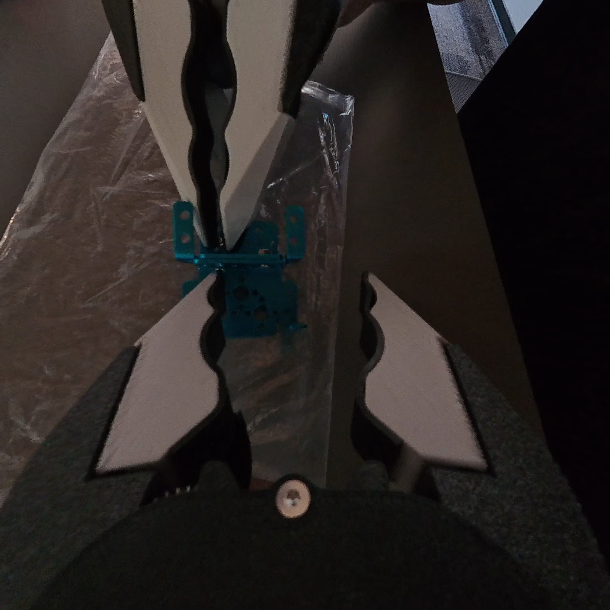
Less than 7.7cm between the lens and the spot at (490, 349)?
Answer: No
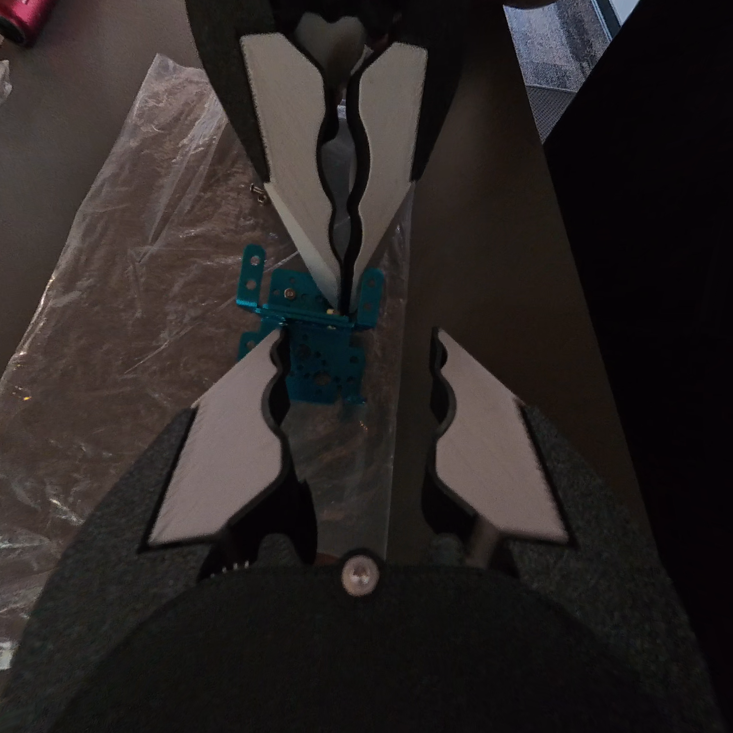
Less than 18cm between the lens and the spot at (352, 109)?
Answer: Yes
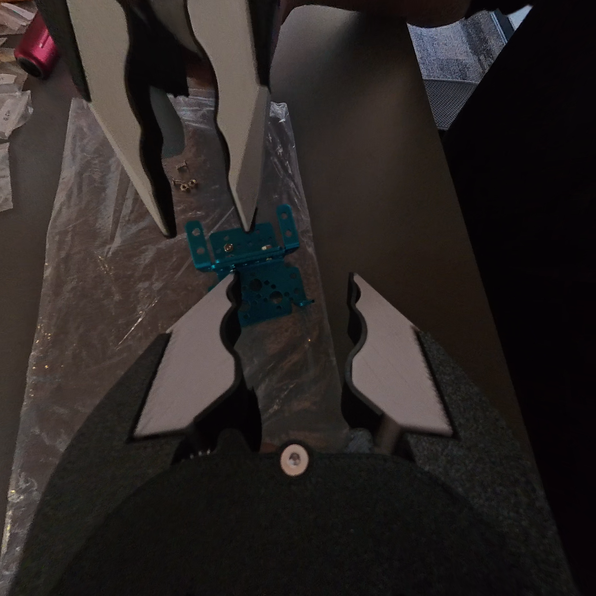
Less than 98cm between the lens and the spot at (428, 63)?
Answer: No
